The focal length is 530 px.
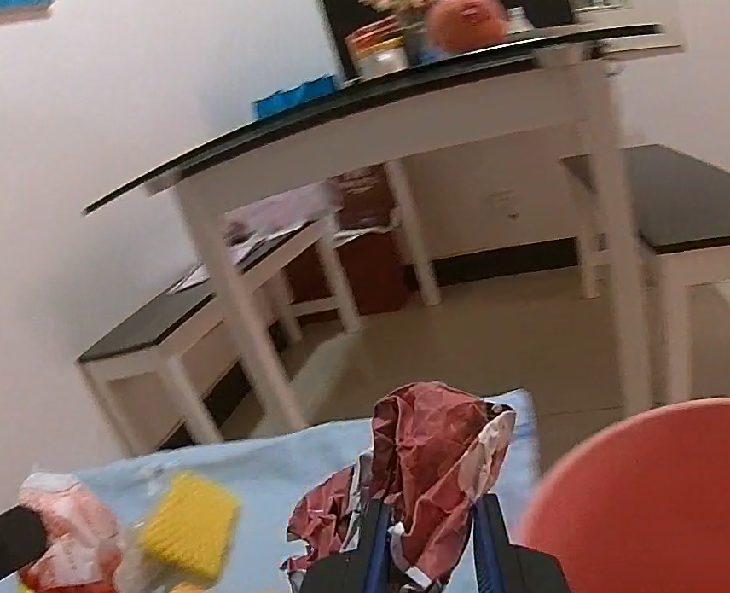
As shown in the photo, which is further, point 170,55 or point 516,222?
point 516,222

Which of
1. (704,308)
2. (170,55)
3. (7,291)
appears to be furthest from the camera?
(170,55)

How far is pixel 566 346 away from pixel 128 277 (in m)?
1.209

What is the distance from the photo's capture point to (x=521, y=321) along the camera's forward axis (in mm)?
1551

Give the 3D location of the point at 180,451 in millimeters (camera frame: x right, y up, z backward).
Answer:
(-171, -134, -443)

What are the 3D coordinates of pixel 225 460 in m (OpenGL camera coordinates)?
(-0.118, -0.131, -0.410)

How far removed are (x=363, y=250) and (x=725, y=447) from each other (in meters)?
1.647

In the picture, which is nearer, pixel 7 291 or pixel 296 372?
pixel 7 291

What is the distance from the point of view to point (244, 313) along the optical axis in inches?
33.67

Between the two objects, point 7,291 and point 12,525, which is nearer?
point 12,525

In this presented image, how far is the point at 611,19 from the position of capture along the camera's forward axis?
1.437m

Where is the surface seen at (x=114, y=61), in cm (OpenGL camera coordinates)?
(-77.0, 73.5, -135.6)

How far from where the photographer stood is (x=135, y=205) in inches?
55.53

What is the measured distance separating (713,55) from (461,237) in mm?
1145

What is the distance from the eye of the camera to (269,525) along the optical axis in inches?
13.27

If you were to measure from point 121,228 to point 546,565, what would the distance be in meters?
1.474

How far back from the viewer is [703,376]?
1018 mm

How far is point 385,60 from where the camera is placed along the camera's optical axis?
0.889 metres

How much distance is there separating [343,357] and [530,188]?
87.9 centimetres

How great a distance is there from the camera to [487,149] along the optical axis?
177.1 cm

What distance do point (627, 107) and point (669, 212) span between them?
0.985 m

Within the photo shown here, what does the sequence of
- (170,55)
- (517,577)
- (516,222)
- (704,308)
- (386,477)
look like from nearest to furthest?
(517,577) < (386,477) < (704,308) < (170,55) < (516,222)

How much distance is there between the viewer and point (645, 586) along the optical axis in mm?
270
